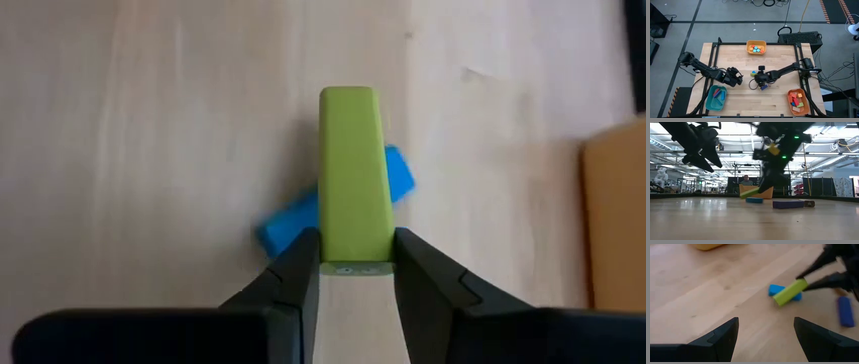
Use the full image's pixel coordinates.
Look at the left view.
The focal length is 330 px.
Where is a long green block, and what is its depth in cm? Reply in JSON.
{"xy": [352, 173], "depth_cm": 11.2}
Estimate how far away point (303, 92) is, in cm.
15.2
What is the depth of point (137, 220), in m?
0.115
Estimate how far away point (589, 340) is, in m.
0.036
